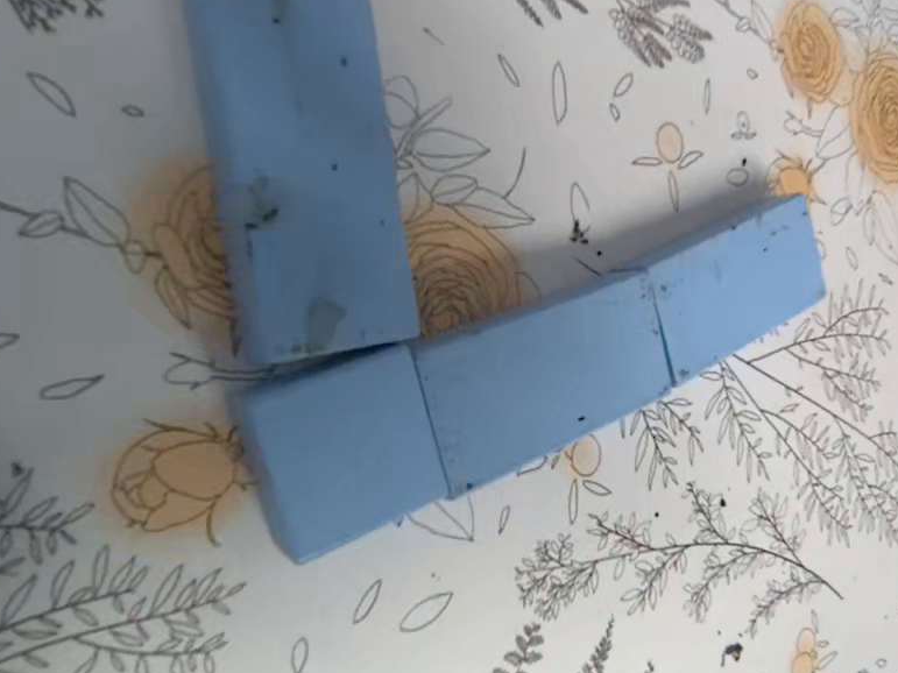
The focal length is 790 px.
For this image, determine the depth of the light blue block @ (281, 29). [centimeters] The z-distance from the camera to the light blue block @ (281, 29) is 12.9 cm.
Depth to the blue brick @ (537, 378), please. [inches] Measured from the camera, the blue brick @ (537, 378) is 6.4 in away.
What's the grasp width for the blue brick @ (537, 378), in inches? To fit around the blue brick @ (537, 378), the fingers should spread 1.1 in.
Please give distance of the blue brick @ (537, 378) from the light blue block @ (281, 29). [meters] Going straight from the blue brick @ (537, 378) to the light blue block @ (281, 29) covers 0.076 m.
